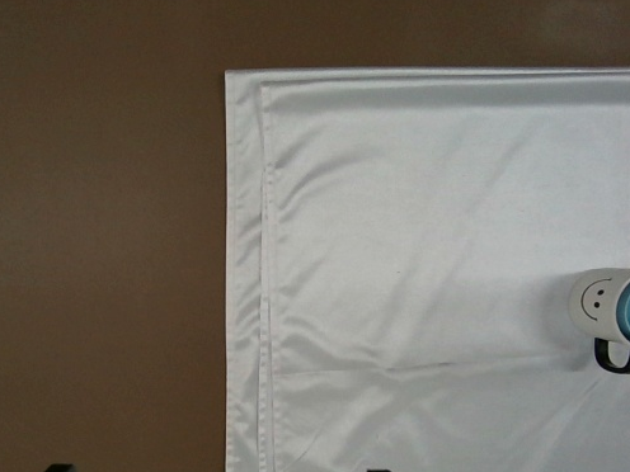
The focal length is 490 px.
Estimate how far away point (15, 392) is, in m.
0.631
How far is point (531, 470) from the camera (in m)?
0.640
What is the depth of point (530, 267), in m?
0.613
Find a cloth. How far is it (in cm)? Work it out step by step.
Position in the image: (419, 215)
Edge pixels: (227, 337), (586, 337)
Size in the image = 586 - 227 = 359 px
Actual size ≈ 45.6 cm
Distance from the camera = focal length * actual size / size in the image = 490 * 45.6 / 359 = 62.2 cm
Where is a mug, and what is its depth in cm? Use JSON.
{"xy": [611, 301], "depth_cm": 54.1}
